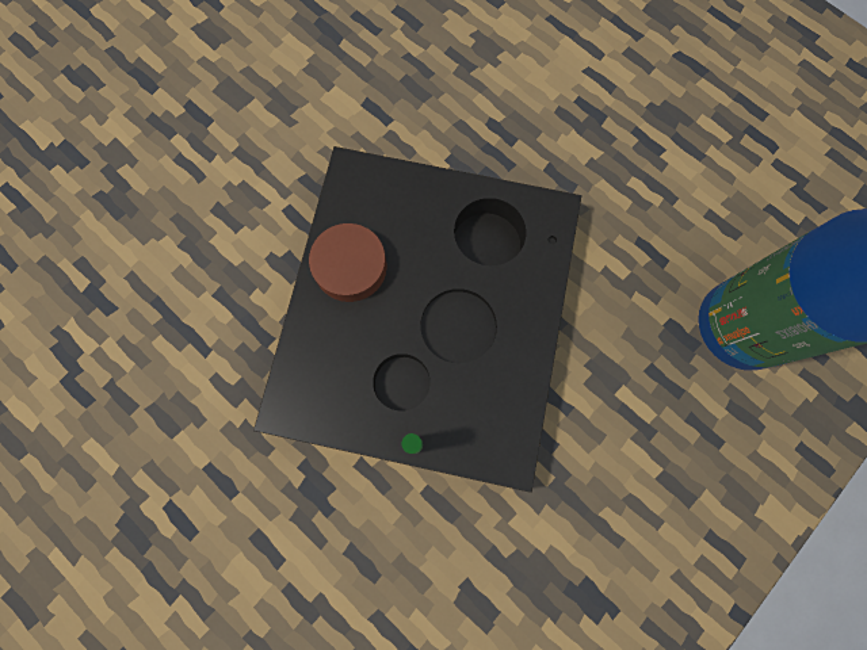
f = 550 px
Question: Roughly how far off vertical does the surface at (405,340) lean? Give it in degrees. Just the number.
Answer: 90

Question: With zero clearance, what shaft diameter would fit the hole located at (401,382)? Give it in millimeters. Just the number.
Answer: 35

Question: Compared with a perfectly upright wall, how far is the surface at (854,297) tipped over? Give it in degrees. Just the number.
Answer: 30

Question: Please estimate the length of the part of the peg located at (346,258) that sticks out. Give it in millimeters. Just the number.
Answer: 16

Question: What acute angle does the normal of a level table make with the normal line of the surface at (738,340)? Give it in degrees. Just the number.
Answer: 90

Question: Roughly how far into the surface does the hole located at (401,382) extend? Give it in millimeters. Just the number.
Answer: 12

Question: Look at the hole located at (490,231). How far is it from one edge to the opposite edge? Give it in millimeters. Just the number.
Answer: 47

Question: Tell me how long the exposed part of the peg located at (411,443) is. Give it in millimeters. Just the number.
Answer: 59

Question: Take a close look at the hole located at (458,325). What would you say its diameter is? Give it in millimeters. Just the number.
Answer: 48

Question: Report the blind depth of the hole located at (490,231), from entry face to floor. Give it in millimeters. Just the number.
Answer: 24

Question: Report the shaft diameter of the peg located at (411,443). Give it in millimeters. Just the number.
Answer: 10

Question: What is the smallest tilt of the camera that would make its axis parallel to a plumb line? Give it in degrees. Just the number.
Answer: 13

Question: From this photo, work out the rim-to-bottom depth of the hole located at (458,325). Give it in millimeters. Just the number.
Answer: 6

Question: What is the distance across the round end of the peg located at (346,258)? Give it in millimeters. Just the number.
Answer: 47

